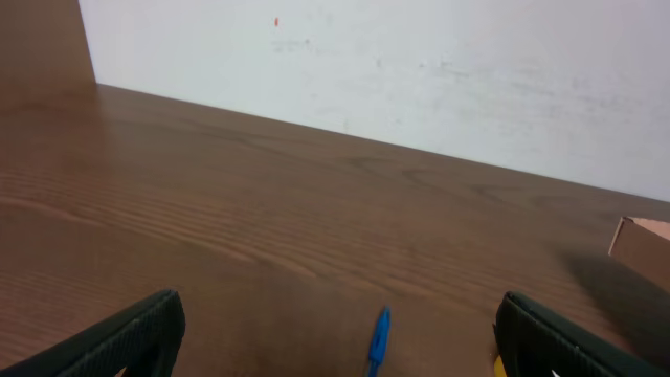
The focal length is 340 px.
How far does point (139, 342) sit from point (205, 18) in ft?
2.02

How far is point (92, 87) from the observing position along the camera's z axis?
64.4 centimetres

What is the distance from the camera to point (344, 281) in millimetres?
331

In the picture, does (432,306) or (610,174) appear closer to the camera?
(432,306)

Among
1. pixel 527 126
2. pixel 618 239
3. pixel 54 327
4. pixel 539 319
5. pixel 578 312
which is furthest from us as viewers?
pixel 527 126

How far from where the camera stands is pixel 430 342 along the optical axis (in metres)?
0.29

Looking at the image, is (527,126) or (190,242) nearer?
(190,242)

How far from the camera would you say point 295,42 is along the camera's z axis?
1.852 feet

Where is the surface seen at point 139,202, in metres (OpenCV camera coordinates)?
(-0.223, 0.016, 0.383)

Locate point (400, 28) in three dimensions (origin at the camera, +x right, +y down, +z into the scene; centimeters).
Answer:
(9.9, -25.0, 52.9)

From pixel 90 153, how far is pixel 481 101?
58.9cm

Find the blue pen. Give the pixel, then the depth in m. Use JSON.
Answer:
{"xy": [378, 340], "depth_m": 0.272}

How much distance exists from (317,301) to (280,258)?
0.06m

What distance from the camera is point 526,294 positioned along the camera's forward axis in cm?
35.1

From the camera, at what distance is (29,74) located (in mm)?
539

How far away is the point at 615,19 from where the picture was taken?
47.8 centimetres

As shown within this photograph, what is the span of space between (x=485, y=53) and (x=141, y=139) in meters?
0.54

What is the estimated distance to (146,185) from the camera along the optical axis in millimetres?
411
